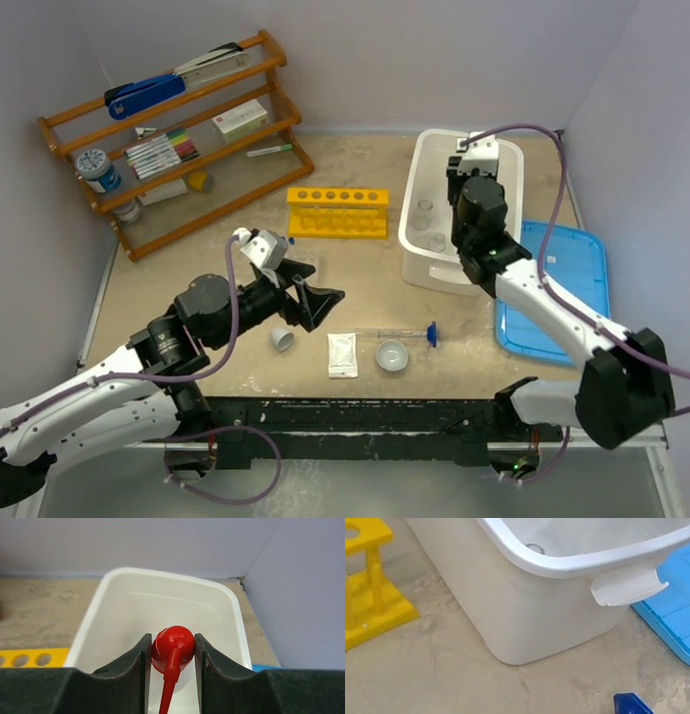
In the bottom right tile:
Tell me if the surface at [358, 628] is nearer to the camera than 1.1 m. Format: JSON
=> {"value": true}
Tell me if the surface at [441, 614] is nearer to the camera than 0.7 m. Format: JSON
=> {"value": true}
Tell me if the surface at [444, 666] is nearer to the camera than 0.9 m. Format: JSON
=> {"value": true}
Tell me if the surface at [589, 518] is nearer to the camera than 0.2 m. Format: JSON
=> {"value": false}
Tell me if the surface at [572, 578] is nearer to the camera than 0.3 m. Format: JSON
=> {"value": false}
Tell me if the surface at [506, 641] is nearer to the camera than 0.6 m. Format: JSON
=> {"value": true}
